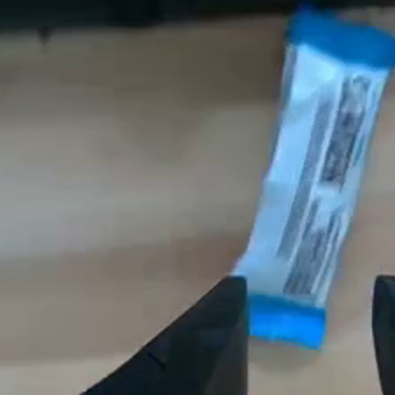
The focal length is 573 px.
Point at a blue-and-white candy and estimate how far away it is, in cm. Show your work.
Pixel: (320, 174)
Opposite edges: (260, 337), (353, 24)
Apparent size = sqrt((353 - 260)^2 + (337 - 24)^2) = 327 px
Actual size ≈ 9.2 cm
Depth = focal length * actual size / apparent size = 573 * 9.2 / 327 = 16.1 cm
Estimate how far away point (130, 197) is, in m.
0.171
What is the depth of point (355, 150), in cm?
16.3
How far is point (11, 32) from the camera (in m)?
0.161
